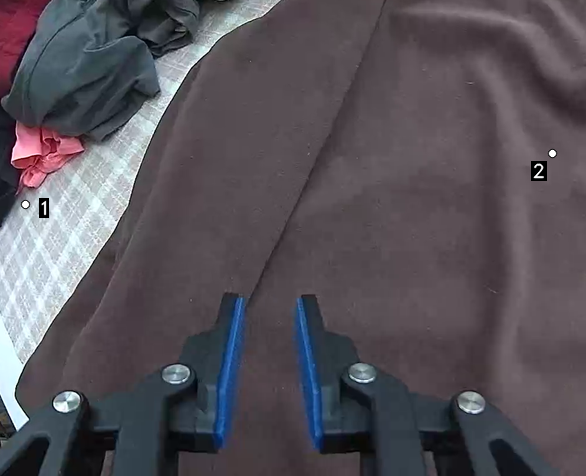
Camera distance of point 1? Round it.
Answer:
About 0.33m
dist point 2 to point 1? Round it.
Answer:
About 0.48m
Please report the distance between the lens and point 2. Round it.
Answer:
About 0.16m
